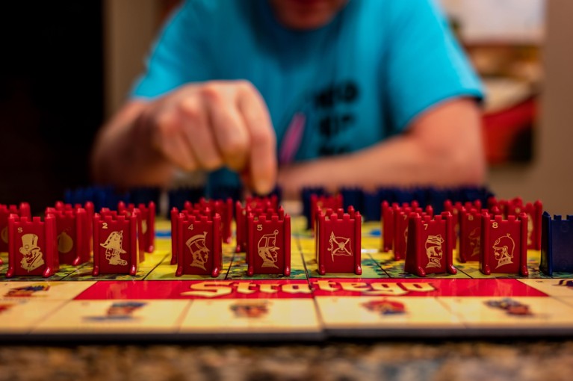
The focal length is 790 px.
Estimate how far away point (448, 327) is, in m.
0.300
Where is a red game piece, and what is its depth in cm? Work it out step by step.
Location: (339, 241)
Edges: (338, 209), (339, 272)
Apparent size = sqrt((339 - 338)^2 + (272 - 209)^2) = 63 px
Real size: about 2.9 cm
Depth = focal length * real size / apparent size = 790 * 2.9 / 63 = 36.4 cm
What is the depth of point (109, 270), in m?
0.364
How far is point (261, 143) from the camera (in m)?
0.462
